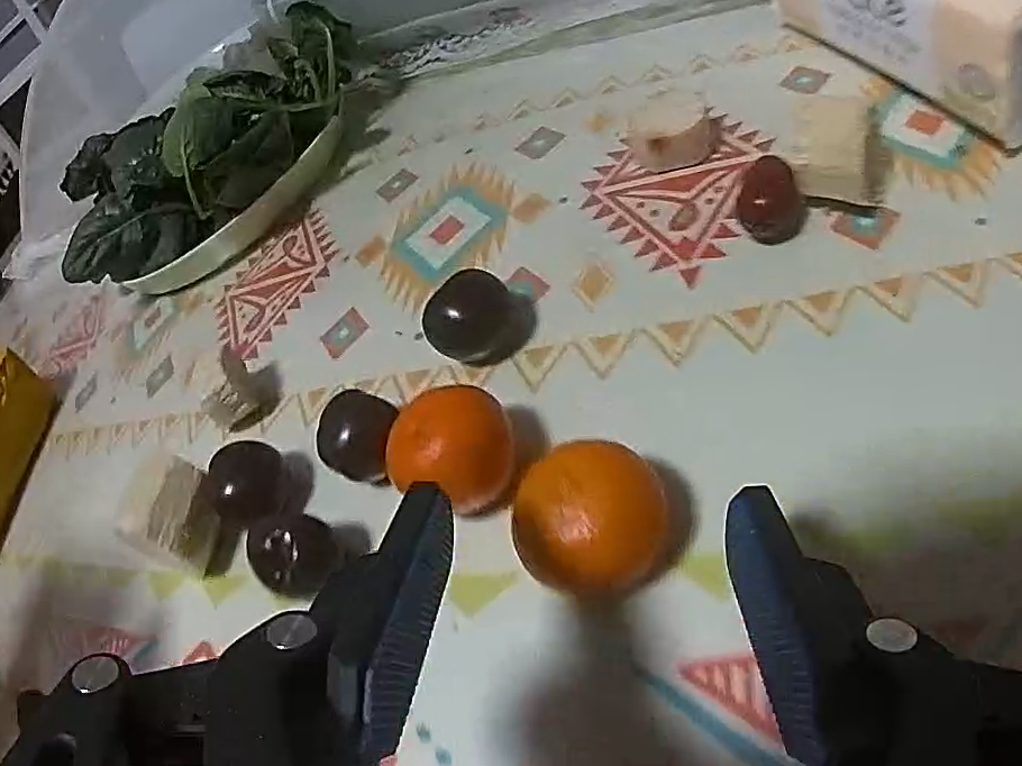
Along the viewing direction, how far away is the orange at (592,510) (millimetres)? 137 millimetres
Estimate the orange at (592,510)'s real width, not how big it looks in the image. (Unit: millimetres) 33 millimetres
